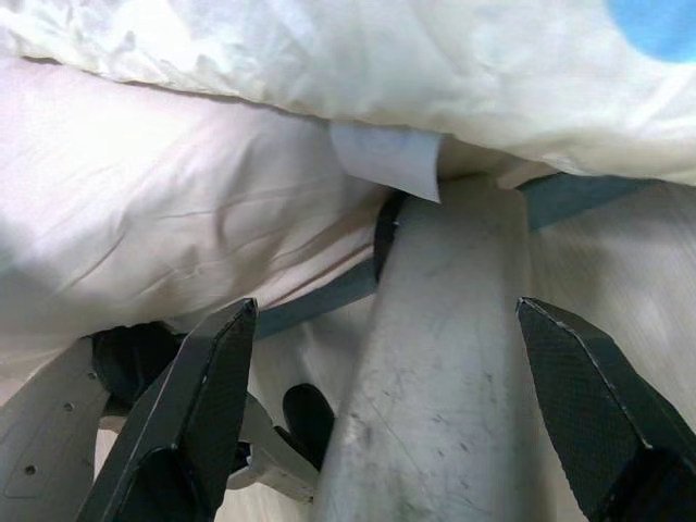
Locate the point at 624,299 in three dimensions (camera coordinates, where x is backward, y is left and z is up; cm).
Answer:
(-54.8, -34.8, -5.7)

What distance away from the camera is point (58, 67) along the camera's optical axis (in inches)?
11.57

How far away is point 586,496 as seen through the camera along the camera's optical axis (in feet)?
0.262

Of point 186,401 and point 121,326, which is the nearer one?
point 186,401

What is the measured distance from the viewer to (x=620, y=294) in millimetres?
550

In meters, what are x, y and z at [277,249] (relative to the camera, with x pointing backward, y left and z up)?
(-0.315, 0.050, 0.004)

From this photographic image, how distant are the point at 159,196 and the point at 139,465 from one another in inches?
8.98

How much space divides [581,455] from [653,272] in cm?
56.5

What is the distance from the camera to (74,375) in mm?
337

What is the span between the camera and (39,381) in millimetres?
316

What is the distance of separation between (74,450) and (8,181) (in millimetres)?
189

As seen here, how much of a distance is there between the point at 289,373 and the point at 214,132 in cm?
47.9

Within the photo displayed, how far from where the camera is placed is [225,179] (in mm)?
265

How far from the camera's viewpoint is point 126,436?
69 millimetres

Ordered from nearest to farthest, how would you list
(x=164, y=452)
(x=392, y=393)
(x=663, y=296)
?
1. (x=164, y=452)
2. (x=392, y=393)
3. (x=663, y=296)

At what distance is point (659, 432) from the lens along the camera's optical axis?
0.219ft

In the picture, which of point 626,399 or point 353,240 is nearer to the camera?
point 626,399

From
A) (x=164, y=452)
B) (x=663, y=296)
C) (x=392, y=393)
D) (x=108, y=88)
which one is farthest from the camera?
(x=663, y=296)

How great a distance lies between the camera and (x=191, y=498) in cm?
7.2

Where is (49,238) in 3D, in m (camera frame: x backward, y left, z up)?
(-0.276, 0.188, 0.010)

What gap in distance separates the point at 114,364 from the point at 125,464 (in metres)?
0.343

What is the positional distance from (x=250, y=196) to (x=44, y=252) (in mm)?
138

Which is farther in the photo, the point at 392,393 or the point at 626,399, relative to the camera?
the point at 392,393
